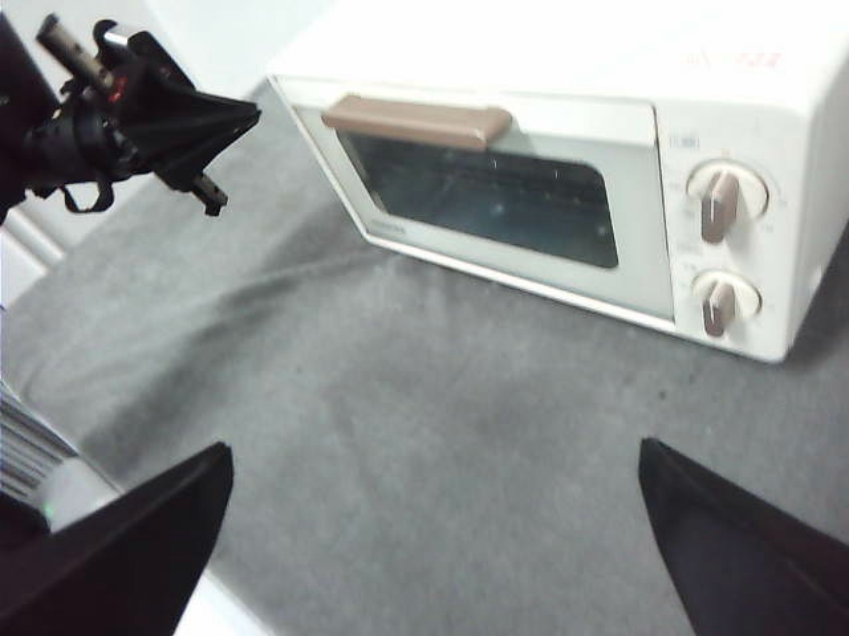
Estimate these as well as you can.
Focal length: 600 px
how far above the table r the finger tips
260 mm
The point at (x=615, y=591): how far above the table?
0 mm
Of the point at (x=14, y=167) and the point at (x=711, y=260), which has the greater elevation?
the point at (x=14, y=167)
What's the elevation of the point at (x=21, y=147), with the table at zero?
229 mm
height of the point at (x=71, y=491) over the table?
0 mm
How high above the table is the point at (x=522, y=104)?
192 mm
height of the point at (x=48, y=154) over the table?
218 mm
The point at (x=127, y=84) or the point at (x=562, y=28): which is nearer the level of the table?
the point at (x=562, y=28)
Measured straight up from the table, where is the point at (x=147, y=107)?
220 mm
